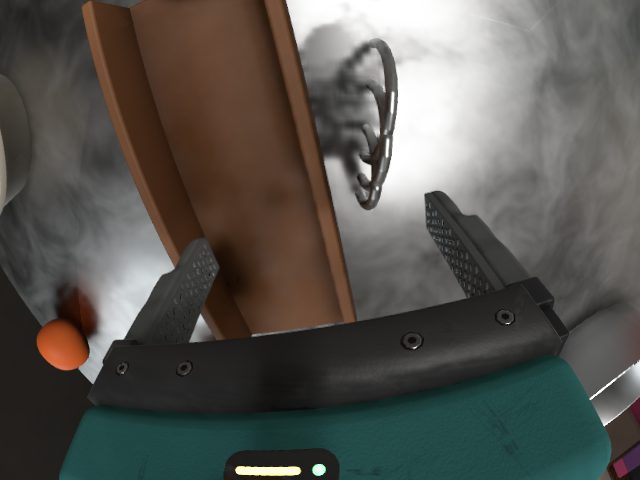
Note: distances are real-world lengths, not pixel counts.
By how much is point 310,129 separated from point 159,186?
0.096 m

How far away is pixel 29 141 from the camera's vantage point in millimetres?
172

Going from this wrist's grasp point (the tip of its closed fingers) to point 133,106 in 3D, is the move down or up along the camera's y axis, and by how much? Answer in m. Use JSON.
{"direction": "up", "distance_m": 0.072}

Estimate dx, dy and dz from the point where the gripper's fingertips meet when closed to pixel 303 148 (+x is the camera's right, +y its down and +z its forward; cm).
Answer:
(-0.5, -4.0, -0.8)

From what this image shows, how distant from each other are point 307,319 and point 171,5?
257mm

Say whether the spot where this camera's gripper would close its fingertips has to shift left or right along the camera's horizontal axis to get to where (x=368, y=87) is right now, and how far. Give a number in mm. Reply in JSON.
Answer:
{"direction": "right", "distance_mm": 30}

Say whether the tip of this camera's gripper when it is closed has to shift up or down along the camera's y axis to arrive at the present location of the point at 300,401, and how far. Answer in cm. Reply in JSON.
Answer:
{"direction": "down", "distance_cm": 3.3}

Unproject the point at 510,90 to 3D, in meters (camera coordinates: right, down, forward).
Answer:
(0.132, -0.103, 0.169)

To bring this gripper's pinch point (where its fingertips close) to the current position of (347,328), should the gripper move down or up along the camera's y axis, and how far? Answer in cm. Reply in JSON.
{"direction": "down", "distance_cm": 2.3}

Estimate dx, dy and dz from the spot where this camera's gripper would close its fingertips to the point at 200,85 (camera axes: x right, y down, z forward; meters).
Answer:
(-0.070, -0.090, 0.010)

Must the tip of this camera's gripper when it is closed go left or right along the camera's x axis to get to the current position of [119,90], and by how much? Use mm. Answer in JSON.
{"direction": "left", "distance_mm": 106}

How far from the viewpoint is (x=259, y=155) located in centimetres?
18.8

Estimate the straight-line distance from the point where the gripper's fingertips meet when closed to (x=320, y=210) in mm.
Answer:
15

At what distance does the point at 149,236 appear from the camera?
226 mm

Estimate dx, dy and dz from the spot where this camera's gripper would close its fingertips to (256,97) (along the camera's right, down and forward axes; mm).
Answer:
(-35, -81, 16)

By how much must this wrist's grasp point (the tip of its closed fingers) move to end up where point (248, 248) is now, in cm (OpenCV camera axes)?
(-5.0, 1.0, 7.0)

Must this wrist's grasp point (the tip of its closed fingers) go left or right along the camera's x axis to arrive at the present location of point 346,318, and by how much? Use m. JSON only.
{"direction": "right", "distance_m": 0.020}

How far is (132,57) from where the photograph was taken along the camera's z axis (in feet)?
0.458

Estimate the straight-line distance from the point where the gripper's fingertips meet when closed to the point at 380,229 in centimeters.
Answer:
8.6

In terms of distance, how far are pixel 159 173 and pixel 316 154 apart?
0.318 ft
